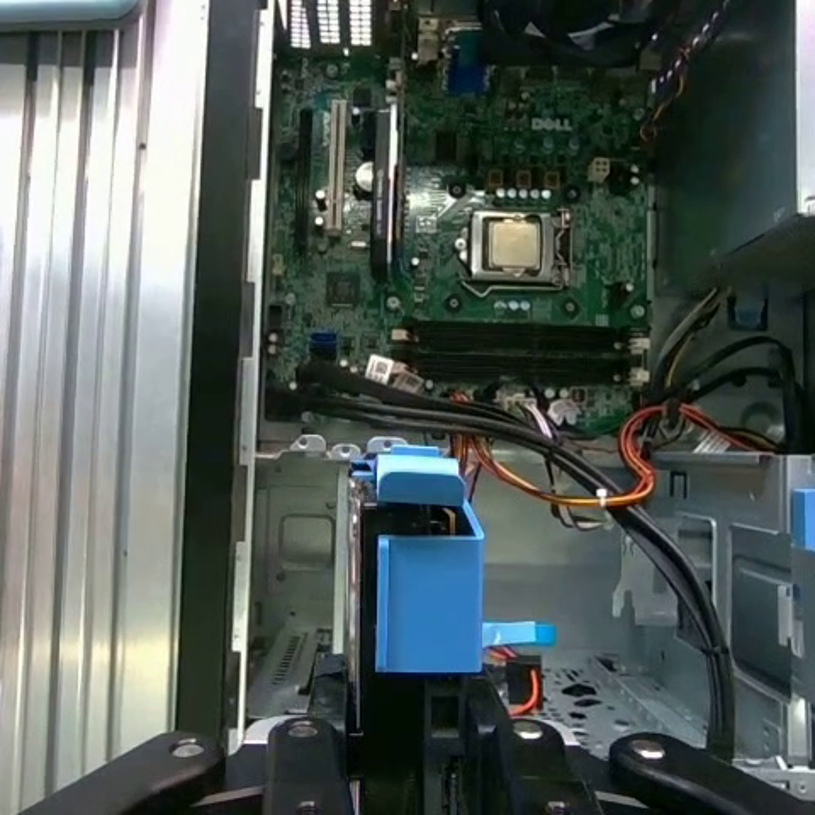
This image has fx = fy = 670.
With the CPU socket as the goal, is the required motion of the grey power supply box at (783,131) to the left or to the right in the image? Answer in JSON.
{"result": "left"}

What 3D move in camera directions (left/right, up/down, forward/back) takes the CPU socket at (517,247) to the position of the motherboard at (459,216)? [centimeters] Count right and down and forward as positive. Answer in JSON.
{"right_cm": -3.6, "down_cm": -2.1, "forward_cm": 0.6}

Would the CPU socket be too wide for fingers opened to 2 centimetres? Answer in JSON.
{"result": true}

